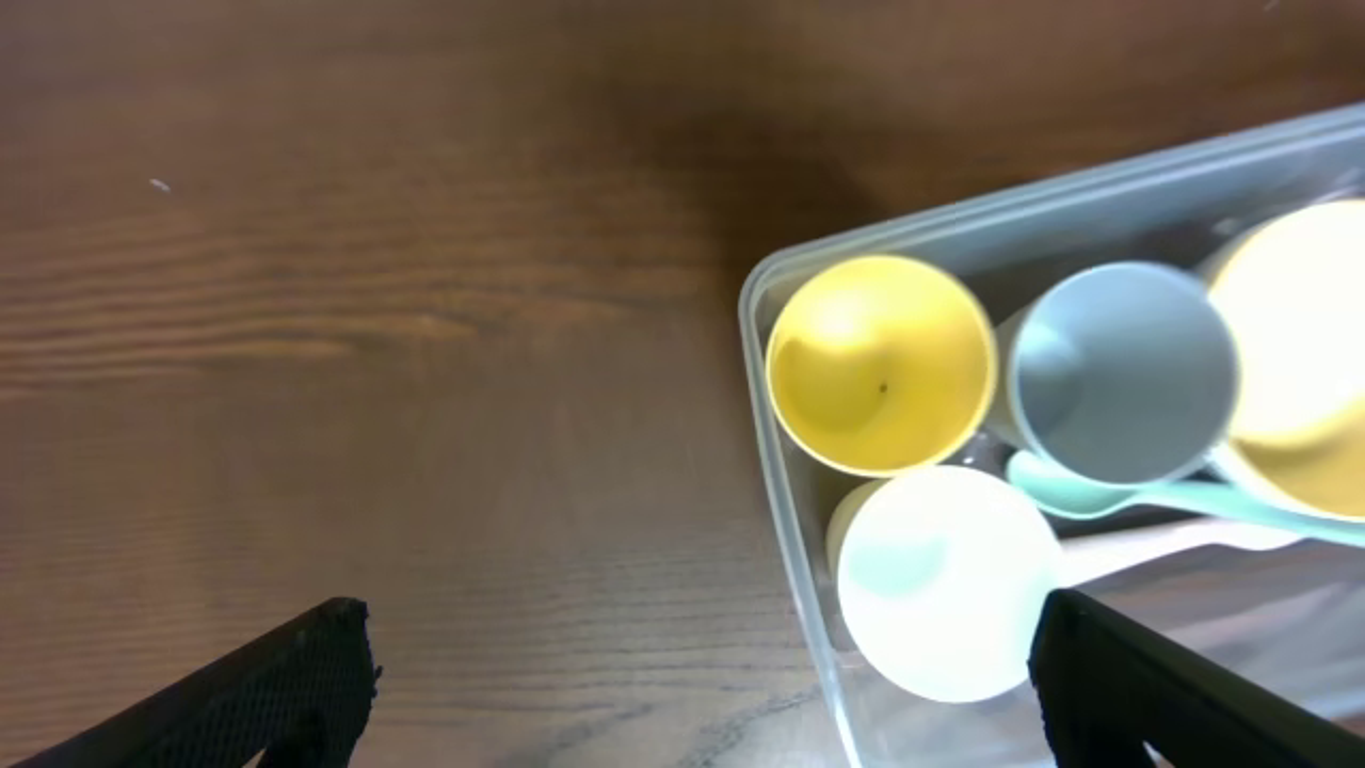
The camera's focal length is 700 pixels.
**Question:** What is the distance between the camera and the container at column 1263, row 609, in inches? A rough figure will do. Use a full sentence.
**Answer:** The range from the camera to the container at column 1263, row 609 is 12 inches.

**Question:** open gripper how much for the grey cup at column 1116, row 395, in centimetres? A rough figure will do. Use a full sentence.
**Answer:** To fit around the grey cup at column 1116, row 395, the fingers should spread 8 centimetres.

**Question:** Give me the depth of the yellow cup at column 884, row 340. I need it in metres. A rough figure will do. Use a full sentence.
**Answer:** The z-distance from the camera to the yellow cup at column 884, row 340 is 0.28 metres.

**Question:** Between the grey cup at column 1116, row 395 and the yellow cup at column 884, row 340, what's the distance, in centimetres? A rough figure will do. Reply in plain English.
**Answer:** Straight-line distance, the grey cup at column 1116, row 395 to the yellow cup at column 884, row 340: 9 centimetres.

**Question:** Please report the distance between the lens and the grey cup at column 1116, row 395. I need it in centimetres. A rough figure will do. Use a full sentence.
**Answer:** The grey cup at column 1116, row 395 appears at a camera distance of 26 centimetres.

